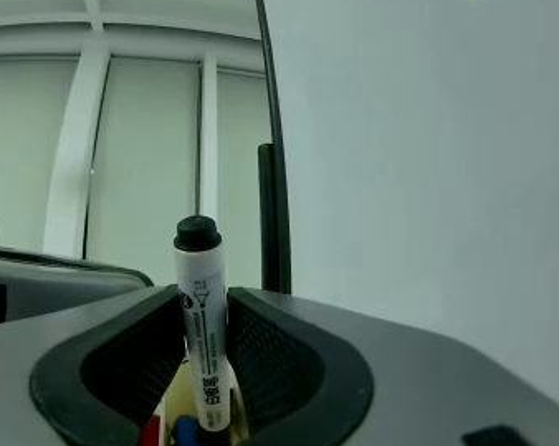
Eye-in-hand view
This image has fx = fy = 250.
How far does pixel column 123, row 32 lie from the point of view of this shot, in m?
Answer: ~1.31 metres.
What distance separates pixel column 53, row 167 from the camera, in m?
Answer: ~1.24 metres.
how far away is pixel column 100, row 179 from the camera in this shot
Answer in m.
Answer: ~1.42 metres.
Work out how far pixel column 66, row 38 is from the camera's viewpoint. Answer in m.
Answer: ~1.10 metres.
